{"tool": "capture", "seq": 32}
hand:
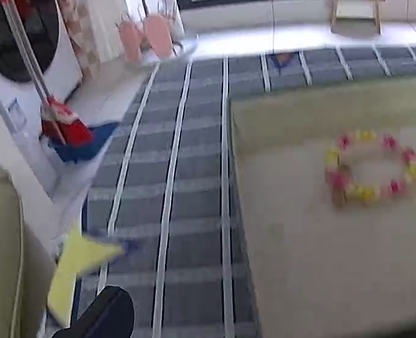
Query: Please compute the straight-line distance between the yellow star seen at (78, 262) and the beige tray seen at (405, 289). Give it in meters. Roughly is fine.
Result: 0.22
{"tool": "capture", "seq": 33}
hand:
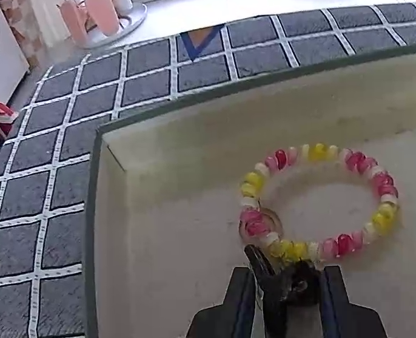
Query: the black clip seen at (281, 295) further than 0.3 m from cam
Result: No.
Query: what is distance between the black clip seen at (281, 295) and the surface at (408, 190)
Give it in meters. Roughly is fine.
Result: 0.08
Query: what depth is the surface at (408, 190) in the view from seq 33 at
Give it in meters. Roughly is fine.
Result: 0.16
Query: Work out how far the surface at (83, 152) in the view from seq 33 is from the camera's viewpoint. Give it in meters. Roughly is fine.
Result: 0.24
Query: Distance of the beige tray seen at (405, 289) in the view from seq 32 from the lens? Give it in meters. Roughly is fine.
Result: 0.18
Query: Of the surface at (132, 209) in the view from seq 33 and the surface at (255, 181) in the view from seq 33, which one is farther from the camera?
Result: surface at (132, 209) in the view from seq 33
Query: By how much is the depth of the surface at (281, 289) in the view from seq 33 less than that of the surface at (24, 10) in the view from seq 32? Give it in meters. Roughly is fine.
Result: 1.19
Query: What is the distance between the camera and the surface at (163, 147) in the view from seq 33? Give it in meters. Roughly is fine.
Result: 0.20
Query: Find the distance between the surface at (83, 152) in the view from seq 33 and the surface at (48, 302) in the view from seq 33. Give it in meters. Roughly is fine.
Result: 0.10
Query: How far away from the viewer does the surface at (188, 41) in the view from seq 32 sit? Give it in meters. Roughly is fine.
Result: 1.90
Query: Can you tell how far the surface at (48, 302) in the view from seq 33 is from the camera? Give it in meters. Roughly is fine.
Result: 0.17
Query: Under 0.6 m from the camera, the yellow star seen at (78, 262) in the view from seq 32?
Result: Yes.
